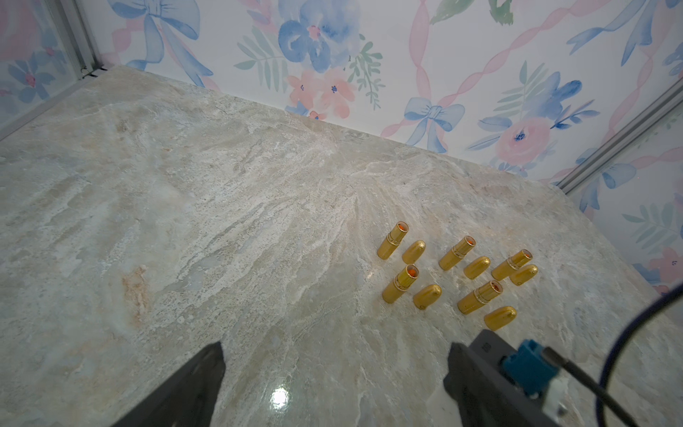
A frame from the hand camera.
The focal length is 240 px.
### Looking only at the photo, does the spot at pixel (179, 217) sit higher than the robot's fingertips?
yes

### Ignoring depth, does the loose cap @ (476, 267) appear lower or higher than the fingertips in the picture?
higher

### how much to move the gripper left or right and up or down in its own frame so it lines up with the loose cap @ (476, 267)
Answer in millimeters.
right by 206 mm / down by 134 mm

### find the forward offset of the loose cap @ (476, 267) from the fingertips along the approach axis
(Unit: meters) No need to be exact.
0.22 m

